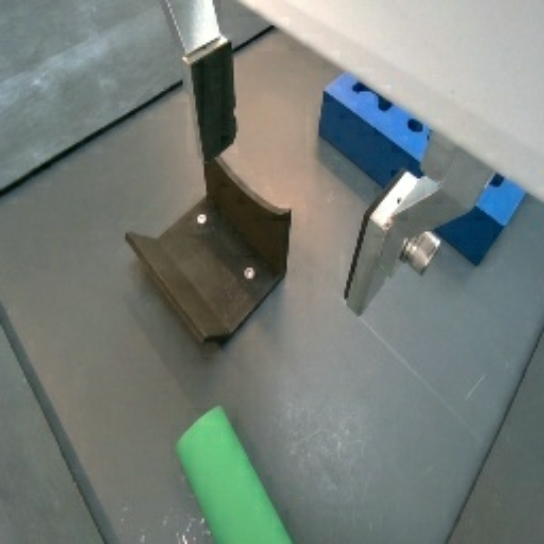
Is it the case that pixel 98,370 is closer to the camera than pixel 111,247? (yes/no)
Answer: Yes.
i need the depth for pixel 24,402
[m] Tell me briefly.
Answer: Looks like 0.269m.
Is pixel 457,483 or is pixel 32,264 the farther one from the camera? Answer in a sentence.
Answer: My answer is pixel 32,264.
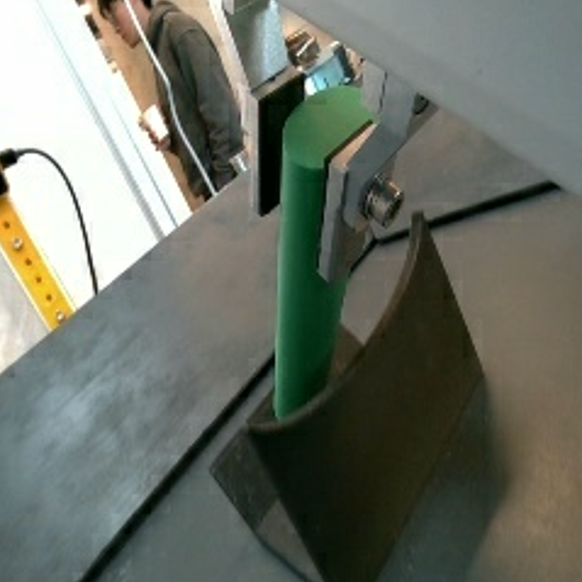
Is it the case that pixel 91,410 is closer to the camera than pixel 398,249? (yes/no)
Answer: Yes.
i need the depth for pixel 473,256
[m] Tell me briefly.
Answer: Looks like 0.302m.
Is pixel 376,266 or is pixel 215,225 the farther one from the camera? Answer in a sentence.
Answer: My answer is pixel 215,225.
